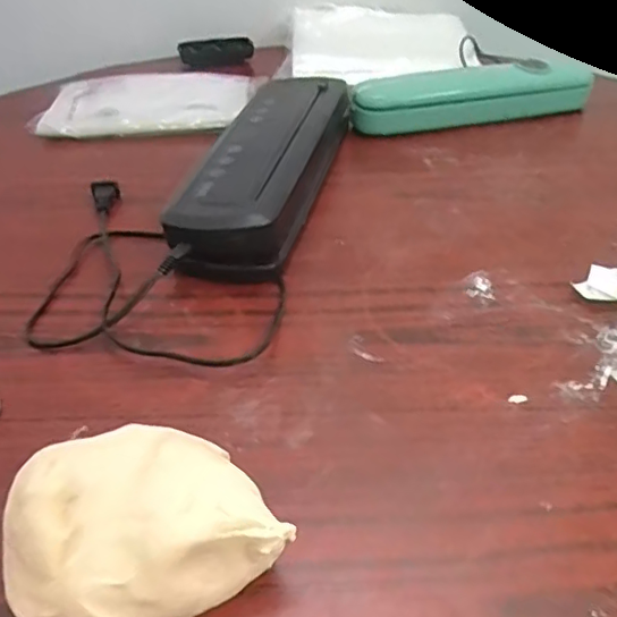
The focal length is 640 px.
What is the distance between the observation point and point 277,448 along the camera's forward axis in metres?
0.43

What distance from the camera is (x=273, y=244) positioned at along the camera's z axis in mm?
539

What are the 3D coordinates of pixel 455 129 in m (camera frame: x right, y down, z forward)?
(0.178, -0.217, 0.778)

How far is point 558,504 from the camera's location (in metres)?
0.40

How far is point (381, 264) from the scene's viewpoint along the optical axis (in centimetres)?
57.8

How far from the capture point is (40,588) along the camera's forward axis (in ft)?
1.05

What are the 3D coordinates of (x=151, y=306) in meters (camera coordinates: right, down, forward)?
(-0.129, -0.001, 0.526)

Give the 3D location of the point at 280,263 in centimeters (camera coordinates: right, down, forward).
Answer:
(-2.5, -4.0, 56.8)

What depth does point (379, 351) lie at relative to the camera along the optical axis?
49.4 centimetres

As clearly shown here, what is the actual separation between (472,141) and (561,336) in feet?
1.09

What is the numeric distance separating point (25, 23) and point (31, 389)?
655mm

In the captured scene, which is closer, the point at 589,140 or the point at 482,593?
the point at 482,593

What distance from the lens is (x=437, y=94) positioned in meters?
0.77

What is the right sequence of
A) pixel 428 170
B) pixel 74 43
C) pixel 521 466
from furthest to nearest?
pixel 74 43 → pixel 428 170 → pixel 521 466

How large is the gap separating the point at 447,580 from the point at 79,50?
3.260ft

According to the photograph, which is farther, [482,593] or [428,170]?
[428,170]

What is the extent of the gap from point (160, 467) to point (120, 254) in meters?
0.29

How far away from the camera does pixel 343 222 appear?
2.056 feet

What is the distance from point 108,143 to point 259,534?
574 millimetres

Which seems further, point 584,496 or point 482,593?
point 584,496

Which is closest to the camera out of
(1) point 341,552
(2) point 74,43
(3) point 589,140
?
(1) point 341,552

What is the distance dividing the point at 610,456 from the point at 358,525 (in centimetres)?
17.5

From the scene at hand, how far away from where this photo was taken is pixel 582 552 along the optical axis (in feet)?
1.21
